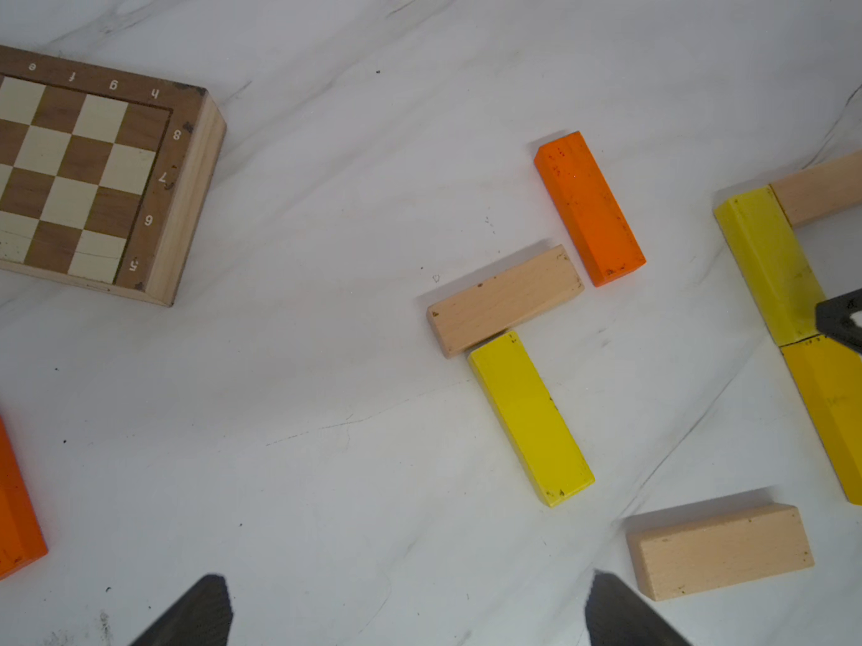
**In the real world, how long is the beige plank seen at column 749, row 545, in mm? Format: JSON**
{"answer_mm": 91}

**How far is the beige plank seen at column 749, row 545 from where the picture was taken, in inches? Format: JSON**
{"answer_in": 8.7}

